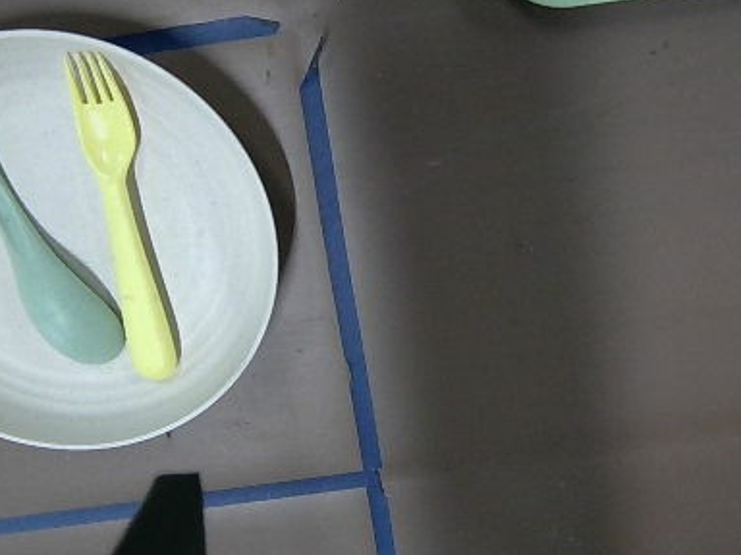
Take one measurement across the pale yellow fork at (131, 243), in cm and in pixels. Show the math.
Real size ≈ 16.1 cm
Endpoints: (93, 52), (158, 379)
Apparent size = √((158 − 93)² + (379 − 52)²) = 333 px
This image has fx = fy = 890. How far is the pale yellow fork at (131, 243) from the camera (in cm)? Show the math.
Distance from the camera = focal length × real size ÷ apparent size = 890 × 16.1 ÷ 333 = 43.0 cm
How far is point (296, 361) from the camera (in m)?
0.456
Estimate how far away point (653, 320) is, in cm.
44.8
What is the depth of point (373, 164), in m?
0.425
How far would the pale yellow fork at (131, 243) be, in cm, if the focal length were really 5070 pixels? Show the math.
Distance from the camera = focal length × real size ÷ apparent size = 5070 × 16.1 ÷ 333 = 245.1 cm
